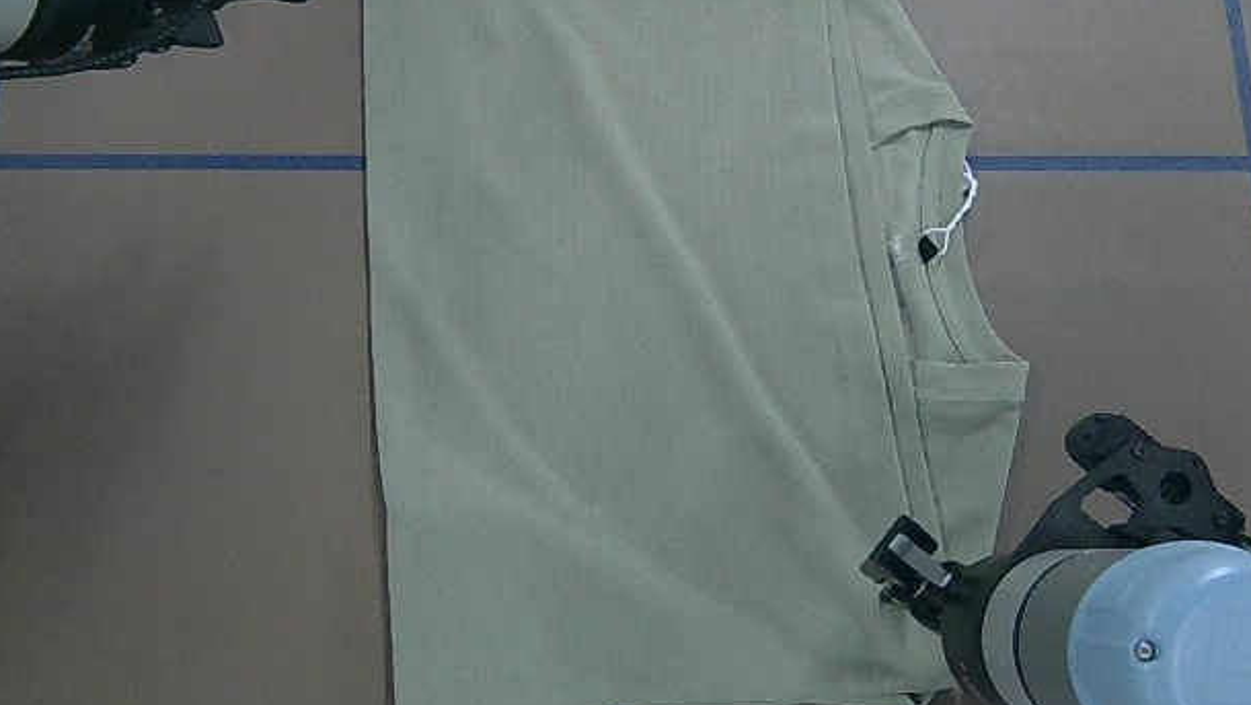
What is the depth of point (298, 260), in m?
0.873
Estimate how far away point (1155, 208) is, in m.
0.892
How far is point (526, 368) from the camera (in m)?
0.838
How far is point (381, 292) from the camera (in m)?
0.864
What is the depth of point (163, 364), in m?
0.853
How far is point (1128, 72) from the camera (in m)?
0.928
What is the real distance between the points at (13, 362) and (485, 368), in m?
0.281
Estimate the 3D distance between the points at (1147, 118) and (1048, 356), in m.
0.181
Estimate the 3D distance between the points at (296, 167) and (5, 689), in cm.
34.4
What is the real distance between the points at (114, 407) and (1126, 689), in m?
0.602
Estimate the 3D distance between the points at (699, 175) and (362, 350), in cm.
23.1
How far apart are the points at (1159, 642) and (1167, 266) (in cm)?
47.6
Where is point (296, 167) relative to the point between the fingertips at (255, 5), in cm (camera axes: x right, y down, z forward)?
-1.0, 7.2, 12.6
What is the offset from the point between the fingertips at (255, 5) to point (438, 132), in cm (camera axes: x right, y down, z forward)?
7.9, 5.1, 12.2
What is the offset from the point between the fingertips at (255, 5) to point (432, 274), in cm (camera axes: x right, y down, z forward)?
8.1, 14.0, 8.7
